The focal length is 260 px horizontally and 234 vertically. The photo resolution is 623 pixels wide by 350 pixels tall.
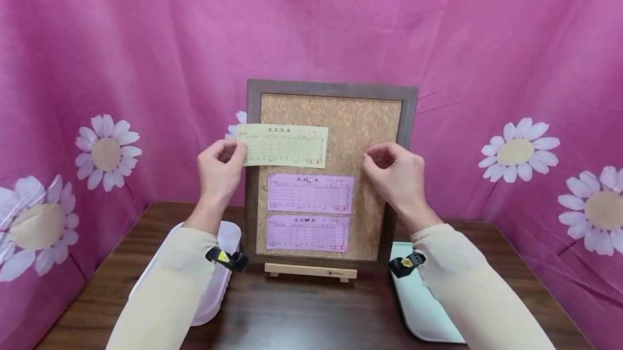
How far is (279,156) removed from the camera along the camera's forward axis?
48.1cm

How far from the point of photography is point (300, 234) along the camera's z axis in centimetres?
52.2

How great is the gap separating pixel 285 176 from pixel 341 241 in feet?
0.617

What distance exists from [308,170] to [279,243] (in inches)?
7.06

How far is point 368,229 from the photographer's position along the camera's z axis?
0.521 m

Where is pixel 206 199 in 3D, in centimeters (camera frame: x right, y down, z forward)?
(-16.0, 4.2, 38.2)

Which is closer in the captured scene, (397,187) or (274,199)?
(397,187)

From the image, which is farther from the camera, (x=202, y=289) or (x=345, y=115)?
(x=345, y=115)

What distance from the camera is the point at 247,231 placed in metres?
0.517

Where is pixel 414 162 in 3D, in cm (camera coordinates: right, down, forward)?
(14.9, -2.0, 38.4)

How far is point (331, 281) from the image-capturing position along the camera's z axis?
0.562 metres

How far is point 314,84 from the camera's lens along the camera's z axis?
0.461 meters

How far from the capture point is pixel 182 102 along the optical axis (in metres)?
0.561

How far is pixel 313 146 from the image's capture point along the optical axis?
484mm

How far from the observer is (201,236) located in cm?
35.3

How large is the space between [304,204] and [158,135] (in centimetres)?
40.9

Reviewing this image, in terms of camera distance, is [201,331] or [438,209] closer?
[201,331]

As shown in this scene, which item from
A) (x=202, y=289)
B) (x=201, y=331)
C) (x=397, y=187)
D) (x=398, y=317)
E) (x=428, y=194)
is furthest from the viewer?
(x=428, y=194)

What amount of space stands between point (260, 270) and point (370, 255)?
248 millimetres

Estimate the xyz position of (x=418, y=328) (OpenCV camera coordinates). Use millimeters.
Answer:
(195, 313, 473)

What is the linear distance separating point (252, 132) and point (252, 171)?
84 millimetres

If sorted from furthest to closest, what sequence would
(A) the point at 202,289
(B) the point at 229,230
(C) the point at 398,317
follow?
1. (B) the point at 229,230
2. (C) the point at 398,317
3. (A) the point at 202,289

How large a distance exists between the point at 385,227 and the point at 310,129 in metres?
0.262
